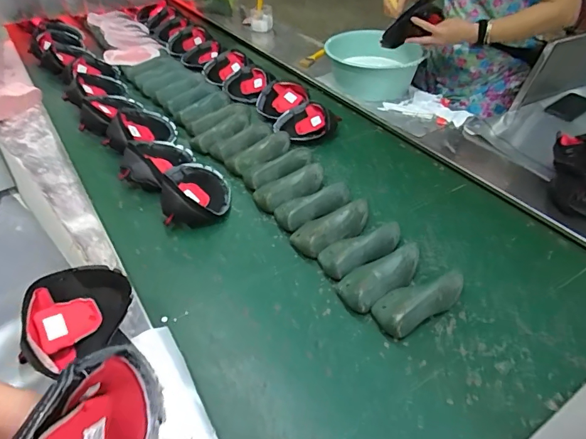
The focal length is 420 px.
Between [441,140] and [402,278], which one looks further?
[441,140]

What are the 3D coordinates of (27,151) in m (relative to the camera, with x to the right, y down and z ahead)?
(-0.683, -0.175, 1.080)

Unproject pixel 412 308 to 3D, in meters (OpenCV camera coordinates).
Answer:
(0.196, 0.147, 0.690)

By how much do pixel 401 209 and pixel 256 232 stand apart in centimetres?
32.6

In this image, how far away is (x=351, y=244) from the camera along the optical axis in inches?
31.56

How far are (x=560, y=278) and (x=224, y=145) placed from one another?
80.4 cm

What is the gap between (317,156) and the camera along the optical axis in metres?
1.089

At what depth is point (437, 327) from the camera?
2.377 feet

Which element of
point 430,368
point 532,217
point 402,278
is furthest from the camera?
point 532,217

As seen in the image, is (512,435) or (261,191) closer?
(512,435)

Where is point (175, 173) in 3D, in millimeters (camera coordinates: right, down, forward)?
(-258, -102, 925)

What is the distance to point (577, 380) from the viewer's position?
64.0 centimetres

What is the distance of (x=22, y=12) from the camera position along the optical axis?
1649 millimetres

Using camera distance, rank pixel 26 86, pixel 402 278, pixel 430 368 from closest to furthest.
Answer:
1. pixel 430 368
2. pixel 402 278
3. pixel 26 86

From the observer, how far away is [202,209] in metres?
0.855

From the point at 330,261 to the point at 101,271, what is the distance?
39.6 centimetres

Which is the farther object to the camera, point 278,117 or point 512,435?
point 278,117

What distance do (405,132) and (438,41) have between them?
0.888 ft

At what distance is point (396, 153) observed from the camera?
3.728 feet

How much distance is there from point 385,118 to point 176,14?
1172mm

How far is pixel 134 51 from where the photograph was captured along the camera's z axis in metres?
1.536

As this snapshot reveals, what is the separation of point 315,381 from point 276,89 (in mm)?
943

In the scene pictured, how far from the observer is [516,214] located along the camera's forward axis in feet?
3.122
